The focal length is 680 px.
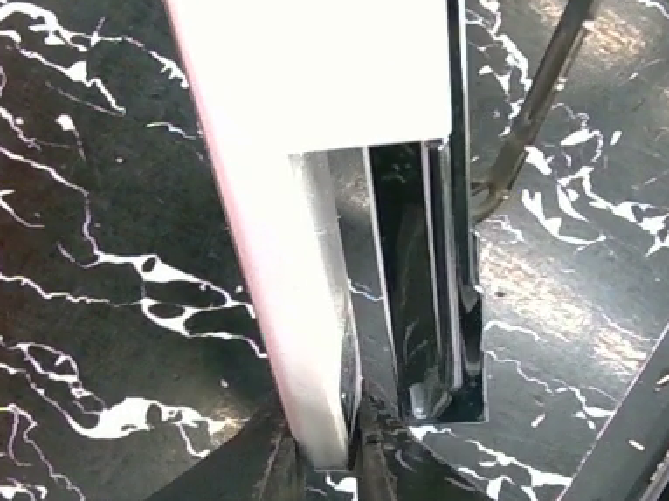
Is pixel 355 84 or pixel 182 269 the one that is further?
pixel 182 269

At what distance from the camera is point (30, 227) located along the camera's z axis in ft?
0.907

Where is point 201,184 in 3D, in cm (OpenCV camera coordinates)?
(-5.4, -2.7, 28.1)

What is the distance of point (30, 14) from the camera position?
0.281 m

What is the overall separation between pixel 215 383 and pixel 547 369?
0.458 ft

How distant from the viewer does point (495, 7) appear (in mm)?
291

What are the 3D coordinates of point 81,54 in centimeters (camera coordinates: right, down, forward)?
(-10.2, -7.8, 28.1)

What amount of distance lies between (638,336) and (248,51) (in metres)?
0.258

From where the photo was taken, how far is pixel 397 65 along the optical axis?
0.077 meters

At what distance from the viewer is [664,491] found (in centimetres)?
28.8

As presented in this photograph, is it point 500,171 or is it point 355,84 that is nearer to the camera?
point 355,84

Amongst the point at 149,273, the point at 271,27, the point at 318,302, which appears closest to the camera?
the point at 271,27

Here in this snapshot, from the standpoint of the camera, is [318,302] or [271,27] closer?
[271,27]

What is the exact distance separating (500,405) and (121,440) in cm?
15.9

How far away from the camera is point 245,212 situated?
0.092 meters

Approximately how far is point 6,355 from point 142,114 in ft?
0.369

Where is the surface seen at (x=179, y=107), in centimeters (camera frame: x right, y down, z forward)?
(-6.3, -5.8, 28.2)

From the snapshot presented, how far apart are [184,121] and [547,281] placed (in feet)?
0.540

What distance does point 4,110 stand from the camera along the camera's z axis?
0.913 feet

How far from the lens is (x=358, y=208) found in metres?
0.286

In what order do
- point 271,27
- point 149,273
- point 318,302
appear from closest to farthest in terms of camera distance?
point 271,27, point 318,302, point 149,273

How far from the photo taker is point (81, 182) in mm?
279

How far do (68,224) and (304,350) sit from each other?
202 mm
